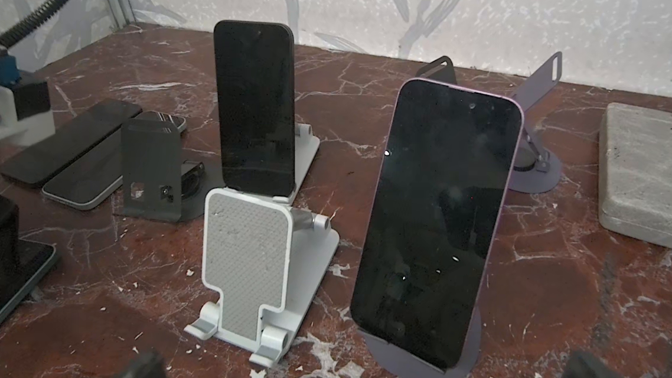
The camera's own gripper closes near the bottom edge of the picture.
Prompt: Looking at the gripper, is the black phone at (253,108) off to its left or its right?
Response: left

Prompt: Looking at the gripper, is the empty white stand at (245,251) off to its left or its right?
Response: left

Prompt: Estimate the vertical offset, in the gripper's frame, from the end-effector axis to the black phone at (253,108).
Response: 4.5 cm down

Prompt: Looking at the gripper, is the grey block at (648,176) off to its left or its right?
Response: right

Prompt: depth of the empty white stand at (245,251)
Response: 25.9 cm

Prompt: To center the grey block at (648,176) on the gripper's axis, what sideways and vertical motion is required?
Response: 24.9 cm to the right, 9.3 cm down

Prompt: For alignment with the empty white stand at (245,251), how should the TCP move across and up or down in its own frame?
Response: 7.7 cm to the left, 8.7 cm down

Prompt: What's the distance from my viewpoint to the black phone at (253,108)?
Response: 35.3 cm

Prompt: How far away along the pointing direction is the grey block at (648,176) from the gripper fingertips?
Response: 23.9 cm

